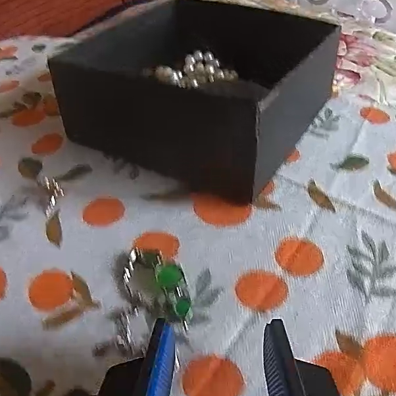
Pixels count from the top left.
The photo places the spot at (147, 88) at a depth of 7.0 inches.
The depth of the spot at (179, 228) is 7.3 inches.
From the camera, the spot at (125, 112) is more distant than the spot at (193, 388) by 2.7 inches.
The spot at (143, 40) appears at a camera distance of 10.4 inches.
Straight-line distance, the spot at (125, 112) to the spot at (147, 88): 1.0 inches.
Taking depth into account, the spot at (214, 158) and the spot at (347, 71) are 33.4 inches apart.
The photo places the spot at (214, 158) at a depth of 7.2 inches.
The distance between the camera and the spot at (347, 71) comes out to 35.4 inches.
